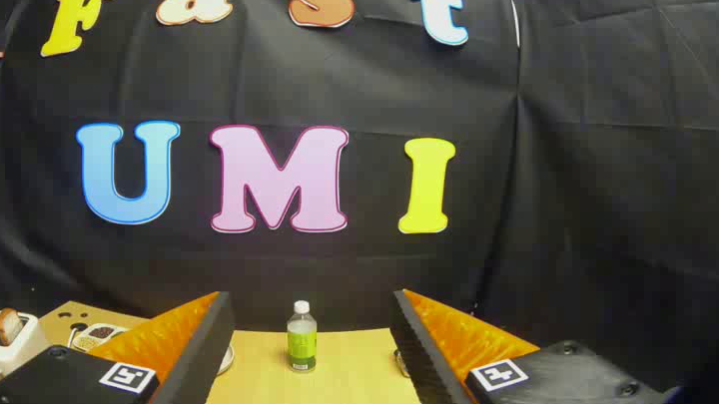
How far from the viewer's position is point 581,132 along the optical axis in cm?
75.7

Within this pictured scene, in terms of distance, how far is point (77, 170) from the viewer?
0.683 m

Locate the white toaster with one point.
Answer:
[4,343]

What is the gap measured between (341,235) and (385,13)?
0.745m

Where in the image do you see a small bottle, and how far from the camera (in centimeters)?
(301, 336), 59.9 centimeters

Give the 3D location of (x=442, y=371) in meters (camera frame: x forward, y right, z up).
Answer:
(0.086, 0.027, -0.060)

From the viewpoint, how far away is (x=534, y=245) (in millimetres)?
897

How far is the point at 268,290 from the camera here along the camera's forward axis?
84.7 cm

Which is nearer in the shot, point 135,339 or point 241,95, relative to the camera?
point 135,339

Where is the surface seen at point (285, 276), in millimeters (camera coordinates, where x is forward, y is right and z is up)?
(850, -195, -236)

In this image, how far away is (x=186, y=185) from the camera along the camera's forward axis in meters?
0.761

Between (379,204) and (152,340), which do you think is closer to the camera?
(152,340)

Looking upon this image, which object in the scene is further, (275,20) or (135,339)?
(275,20)

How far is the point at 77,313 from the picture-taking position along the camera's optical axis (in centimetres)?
65.9

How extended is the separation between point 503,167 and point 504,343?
0.963 metres

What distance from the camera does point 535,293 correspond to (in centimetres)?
87.2

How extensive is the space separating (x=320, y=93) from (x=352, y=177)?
265mm

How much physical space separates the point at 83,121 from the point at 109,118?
0.099 m

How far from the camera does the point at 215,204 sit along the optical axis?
2.573 ft
